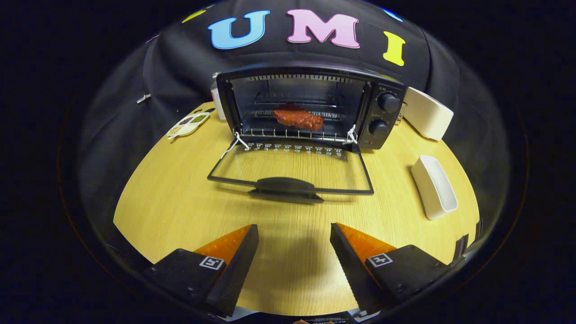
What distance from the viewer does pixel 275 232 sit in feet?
0.640

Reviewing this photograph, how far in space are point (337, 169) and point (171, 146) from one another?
1.681 ft

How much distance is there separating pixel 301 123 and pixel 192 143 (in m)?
0.339

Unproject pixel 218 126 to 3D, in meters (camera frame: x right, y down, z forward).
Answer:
(-0.237, -0.153, 0.411)

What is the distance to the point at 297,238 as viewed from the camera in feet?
0.611

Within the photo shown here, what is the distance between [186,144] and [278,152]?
0.299m

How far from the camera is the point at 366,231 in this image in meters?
0.184

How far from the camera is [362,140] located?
0.875 ft

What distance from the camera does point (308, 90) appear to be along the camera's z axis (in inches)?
14.25

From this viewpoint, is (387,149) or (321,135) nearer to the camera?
(321,135)

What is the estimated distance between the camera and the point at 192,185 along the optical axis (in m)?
0.261

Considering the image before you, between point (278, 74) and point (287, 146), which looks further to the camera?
point (287, 146)

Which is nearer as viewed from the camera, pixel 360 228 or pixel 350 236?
pixel 350 236

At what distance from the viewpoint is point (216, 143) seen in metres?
0.349

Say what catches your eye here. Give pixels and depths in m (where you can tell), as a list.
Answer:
- white dish (434, 186)
- small tray (188, 124): 0.409 m
- toaster oven (310, 105): 0.351 m

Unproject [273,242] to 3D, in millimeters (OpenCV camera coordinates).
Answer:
(-26, 122, 184)

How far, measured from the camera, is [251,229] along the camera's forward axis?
0.428ft

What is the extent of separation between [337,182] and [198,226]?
263mm
